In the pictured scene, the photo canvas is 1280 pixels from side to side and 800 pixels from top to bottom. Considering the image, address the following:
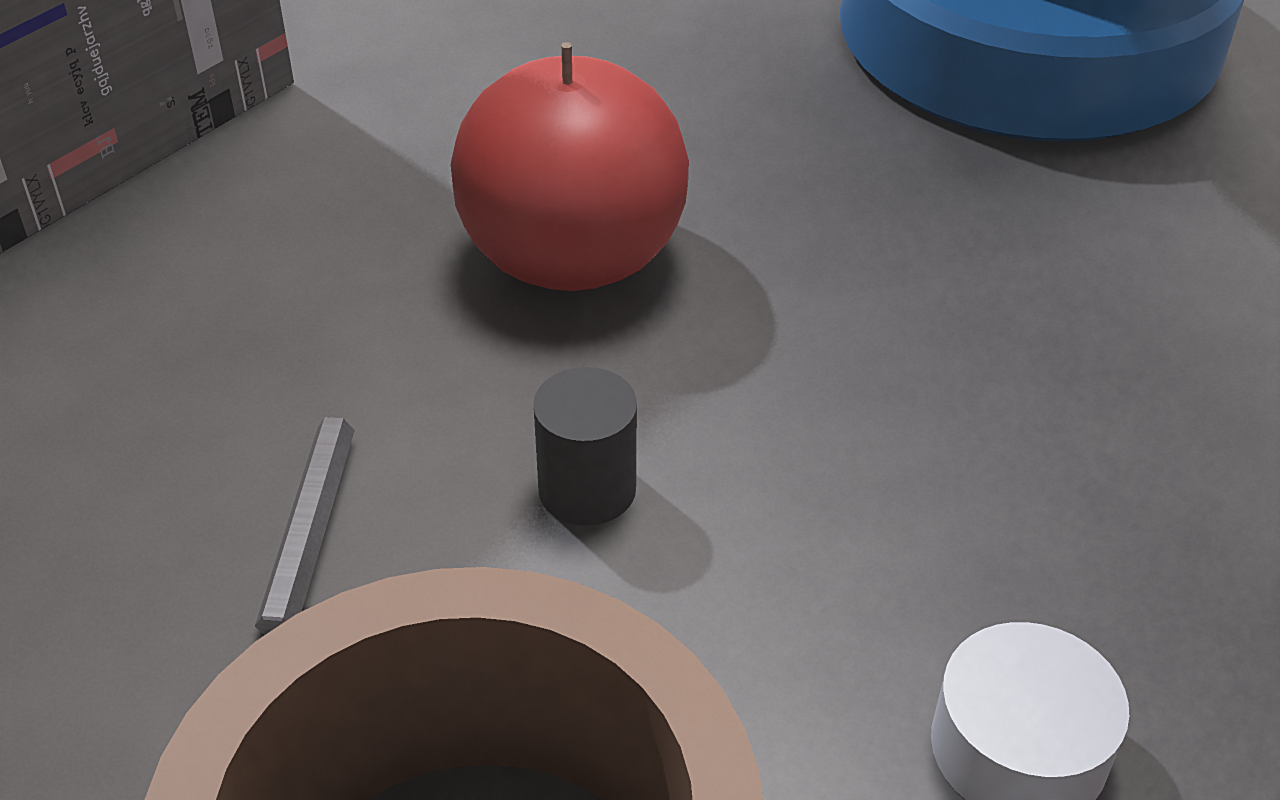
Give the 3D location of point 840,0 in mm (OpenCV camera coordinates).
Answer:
(65, -129, 509)

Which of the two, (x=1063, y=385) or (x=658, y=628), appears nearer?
(x=658, y=628)

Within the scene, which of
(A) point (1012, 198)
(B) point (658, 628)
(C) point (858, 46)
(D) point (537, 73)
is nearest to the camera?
(B) point (658, 628)

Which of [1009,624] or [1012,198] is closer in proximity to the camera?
[1009,624]

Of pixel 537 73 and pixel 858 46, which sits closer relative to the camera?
pixel 537 73

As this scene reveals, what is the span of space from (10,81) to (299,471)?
128 millimetres

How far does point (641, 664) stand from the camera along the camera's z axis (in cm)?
26.8

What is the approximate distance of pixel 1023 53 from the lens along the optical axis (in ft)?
1.418

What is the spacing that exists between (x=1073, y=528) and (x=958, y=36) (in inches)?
6.12

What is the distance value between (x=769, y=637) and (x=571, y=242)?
0.352 ft

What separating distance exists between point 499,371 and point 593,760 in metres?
0.120

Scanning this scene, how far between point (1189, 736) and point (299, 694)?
17.5cm

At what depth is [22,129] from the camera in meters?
0.403

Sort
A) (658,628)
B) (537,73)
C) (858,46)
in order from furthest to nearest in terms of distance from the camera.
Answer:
(858,46) → (537,73) → (658,628)

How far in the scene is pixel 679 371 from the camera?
0.387 meters

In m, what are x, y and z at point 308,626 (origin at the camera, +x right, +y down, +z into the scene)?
(-0.058, 0.039, 0.273)

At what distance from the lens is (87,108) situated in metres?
0.416

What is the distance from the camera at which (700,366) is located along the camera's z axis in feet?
1.276

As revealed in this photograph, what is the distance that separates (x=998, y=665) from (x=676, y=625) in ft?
0.223

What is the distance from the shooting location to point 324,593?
0.339 m

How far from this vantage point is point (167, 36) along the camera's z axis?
0.426 m

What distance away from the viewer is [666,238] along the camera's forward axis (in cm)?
39.4

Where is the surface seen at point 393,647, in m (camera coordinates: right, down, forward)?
(-0.043, 0.044, 0.277)
